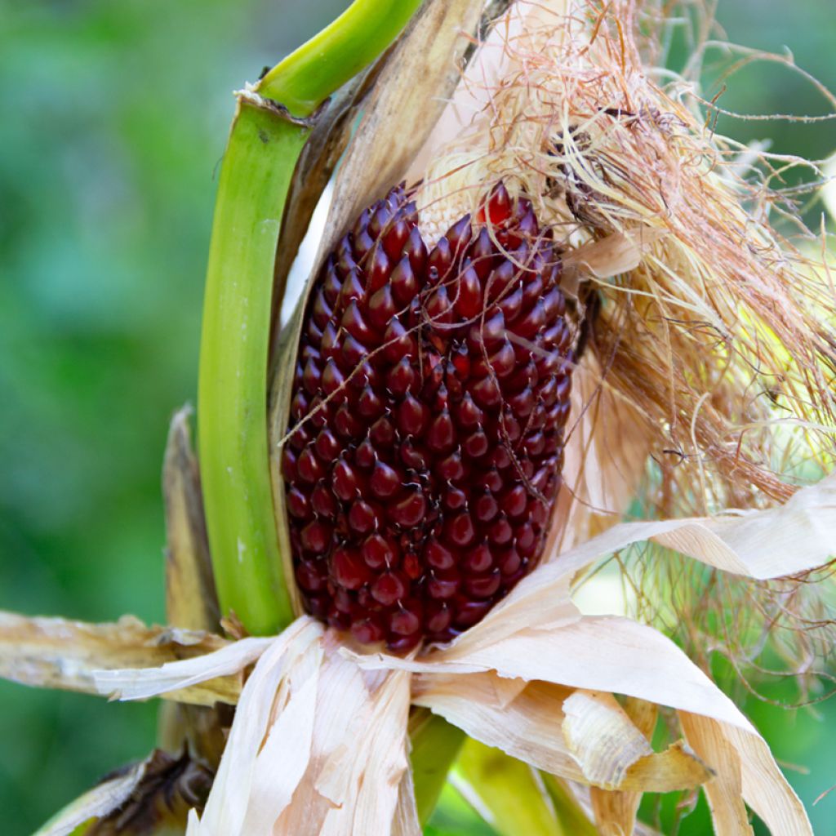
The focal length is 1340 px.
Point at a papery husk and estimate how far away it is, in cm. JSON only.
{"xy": [188, 590], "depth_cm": 20.0}
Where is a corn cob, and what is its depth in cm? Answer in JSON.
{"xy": [426, 421], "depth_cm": 17.0}
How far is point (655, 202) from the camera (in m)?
0.17
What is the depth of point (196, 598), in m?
0.20
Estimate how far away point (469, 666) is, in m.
0.17
